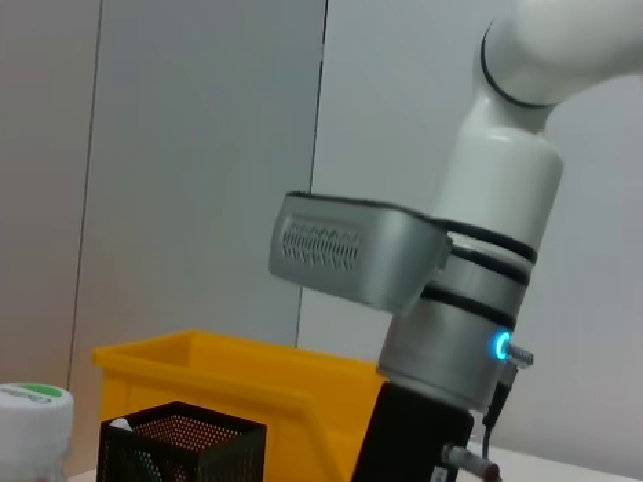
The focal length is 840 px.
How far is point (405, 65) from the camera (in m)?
0.987
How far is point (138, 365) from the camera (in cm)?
61.0
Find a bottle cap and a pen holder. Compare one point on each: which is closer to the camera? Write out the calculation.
Bottle cap: at (24, 416), depth ~ 27.0 cm
Pen holder: at (176, 470), depth ~ 45.9 cm
Compare the depths: 27.0 < 45.9
Closer: bottle cap
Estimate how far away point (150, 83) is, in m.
0.747
